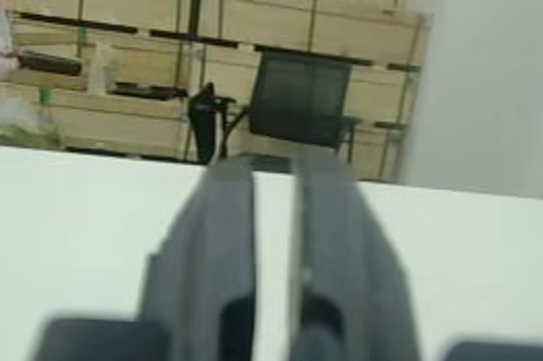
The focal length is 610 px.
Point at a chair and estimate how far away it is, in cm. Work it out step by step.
Location: (304, 100)
Edge pixels: (286, 52), (286, 139)
Apparent size = 139 − 52 = 87 px
Real size ≈ 42.2 cm
Depth = focal length × real size / apparent size = 610 × 42.2 / 87 = 295.9 cm
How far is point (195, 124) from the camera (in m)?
2.867
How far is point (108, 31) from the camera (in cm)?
306.2
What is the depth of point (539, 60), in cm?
307.6
